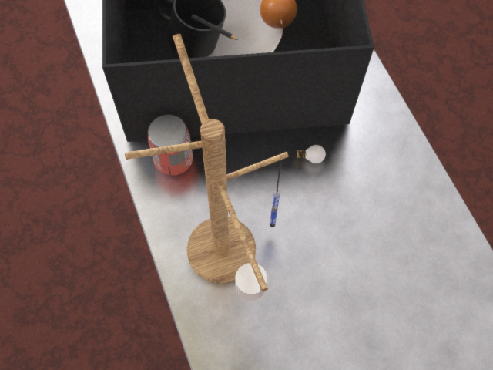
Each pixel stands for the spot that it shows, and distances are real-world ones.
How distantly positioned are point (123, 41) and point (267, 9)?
27.9 cm

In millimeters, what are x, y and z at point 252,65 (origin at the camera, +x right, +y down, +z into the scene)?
(9, -179, 913)

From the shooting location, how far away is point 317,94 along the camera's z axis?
1.00 meters

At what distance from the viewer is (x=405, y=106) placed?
1.12m

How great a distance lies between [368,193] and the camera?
41.08 inches

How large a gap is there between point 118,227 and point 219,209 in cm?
108.4

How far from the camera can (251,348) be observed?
36.65 inches

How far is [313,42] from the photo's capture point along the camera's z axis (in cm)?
117.6

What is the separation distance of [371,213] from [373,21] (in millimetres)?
1331

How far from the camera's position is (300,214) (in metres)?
1.03

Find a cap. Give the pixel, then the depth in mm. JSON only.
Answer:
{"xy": [249, 283], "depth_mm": 681}

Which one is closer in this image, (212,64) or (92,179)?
(212,64)

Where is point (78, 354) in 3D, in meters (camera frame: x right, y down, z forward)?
(-0.461, 0.463, 1.670)

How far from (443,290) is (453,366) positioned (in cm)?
11.8

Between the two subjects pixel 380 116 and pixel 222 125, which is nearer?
pixel 222 125

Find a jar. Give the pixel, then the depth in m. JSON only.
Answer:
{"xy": [170, 135], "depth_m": 0.973}

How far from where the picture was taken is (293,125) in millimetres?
1085

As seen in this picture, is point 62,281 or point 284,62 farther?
point 62,281

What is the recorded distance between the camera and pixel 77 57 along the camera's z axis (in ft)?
6.86
